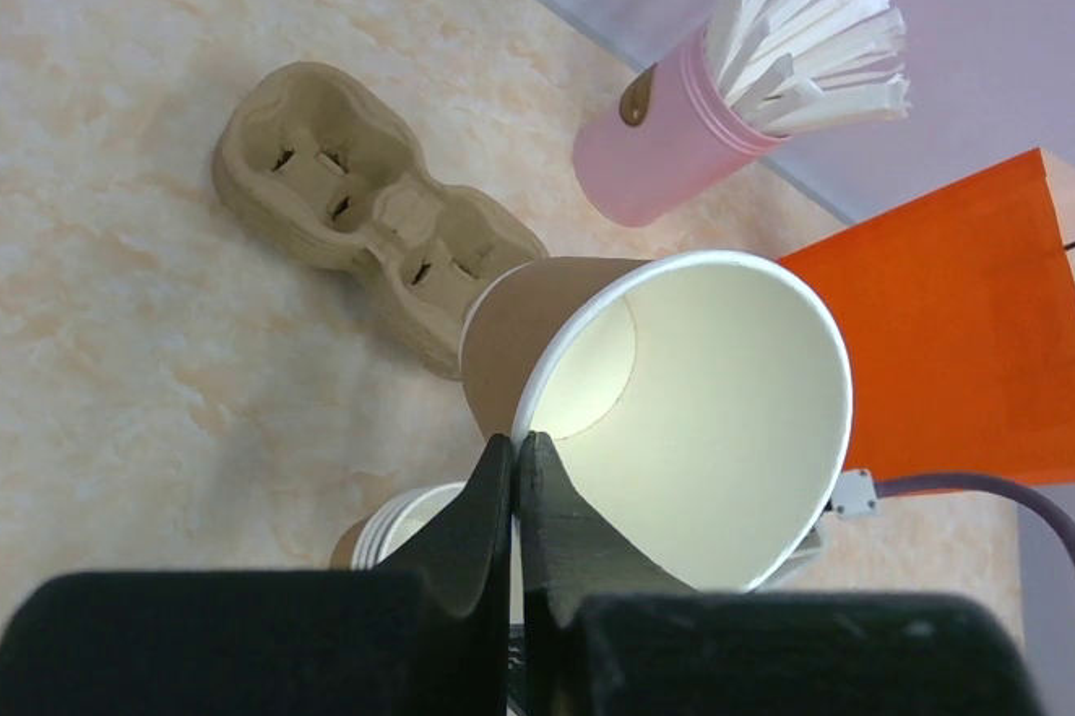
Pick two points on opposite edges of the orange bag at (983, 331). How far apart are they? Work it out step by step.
Real size ≈ 21.3 cm
Edge pixels: (938, 190), (1032, 482)
Size in the image = √((1032 - 938)² + (482 - 190)²) = 307 px
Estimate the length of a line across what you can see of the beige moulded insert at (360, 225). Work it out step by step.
Real size ≈ 9.3 cm
Edge pixels: (327, 268), (420, 149)
Size in the image = √((420 - 327)² + (268 - 149)²) = 151 px
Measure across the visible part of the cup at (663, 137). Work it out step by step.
Real size ≈ 9.7 cm
Edge pixels: (628, 89), (701, 190)
Size in the image = √((701 - 628)² + (190 - 89)²) = 125 px
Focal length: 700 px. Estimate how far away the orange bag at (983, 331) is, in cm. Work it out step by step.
Depth = focal length × real size / size in the image = 700 × 21.3 / 307 = 48.6 cm
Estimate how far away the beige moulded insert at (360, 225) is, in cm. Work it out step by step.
Depth = focal length × real size / size in the image = 700 × 9.3 / 151 = 43.1 cm
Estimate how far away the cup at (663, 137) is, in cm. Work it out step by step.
Depth = focal length × real size / size in the image = 700 × 9.7 / 125 = 54.3 cm
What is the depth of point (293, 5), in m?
0.502
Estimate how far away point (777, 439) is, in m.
0.180
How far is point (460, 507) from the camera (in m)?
0.103
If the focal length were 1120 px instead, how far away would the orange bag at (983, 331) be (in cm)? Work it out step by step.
Depth = focal length × real size / size in the image = 1120 × 21.3 / 307 = 77.7 cm
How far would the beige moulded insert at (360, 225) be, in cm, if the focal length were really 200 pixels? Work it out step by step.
Depth = focal length × real size / size in the image = 200 × 9.3 / 151 = 12.3 cm
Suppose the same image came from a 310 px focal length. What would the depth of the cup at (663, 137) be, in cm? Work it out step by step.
Depth = focal length × real size / size in the image = 310 × 9.7 / 125 = 24.1 cm
